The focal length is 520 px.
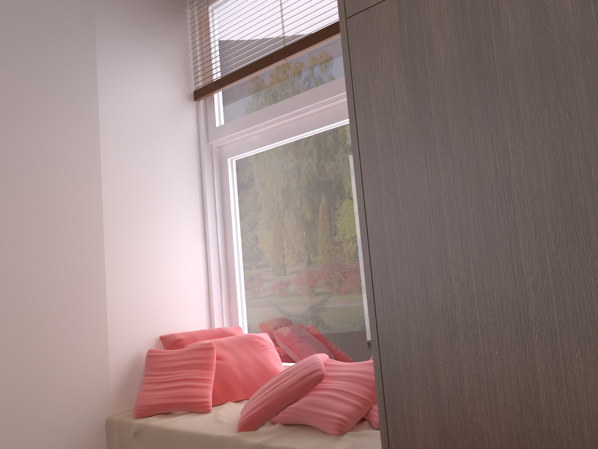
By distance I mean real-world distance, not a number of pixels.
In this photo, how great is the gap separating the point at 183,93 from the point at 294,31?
0.73m

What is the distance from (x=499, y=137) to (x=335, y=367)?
115 cm

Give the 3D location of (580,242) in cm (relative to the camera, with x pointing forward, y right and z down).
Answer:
(111, 61, 4)

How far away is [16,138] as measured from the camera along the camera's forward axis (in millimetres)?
2237

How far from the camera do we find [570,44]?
3.74ft

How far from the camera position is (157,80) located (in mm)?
2757

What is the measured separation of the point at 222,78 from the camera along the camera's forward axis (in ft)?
9.04

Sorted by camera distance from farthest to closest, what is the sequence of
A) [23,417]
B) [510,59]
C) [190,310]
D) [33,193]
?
[190,310] > [33,193] > [23,417] > [510,59]

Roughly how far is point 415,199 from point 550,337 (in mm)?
460

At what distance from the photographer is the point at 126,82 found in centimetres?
261

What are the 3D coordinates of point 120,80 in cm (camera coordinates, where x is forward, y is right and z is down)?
(258, -89, -71)

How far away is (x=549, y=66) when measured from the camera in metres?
1.17

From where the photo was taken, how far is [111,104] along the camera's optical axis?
2.53 meters

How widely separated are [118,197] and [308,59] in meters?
1.13

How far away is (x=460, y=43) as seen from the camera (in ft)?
4.28

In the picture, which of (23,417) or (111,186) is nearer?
(23,417)

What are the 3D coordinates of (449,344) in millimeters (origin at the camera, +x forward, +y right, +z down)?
(1296, 376, 300)

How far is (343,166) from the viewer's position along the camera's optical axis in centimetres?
242

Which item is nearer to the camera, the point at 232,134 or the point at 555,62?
the point at 555,62

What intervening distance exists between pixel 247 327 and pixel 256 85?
1290 millimetres

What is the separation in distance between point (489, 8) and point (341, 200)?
1.25 meters

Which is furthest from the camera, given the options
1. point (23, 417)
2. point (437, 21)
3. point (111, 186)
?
point (111, 186)
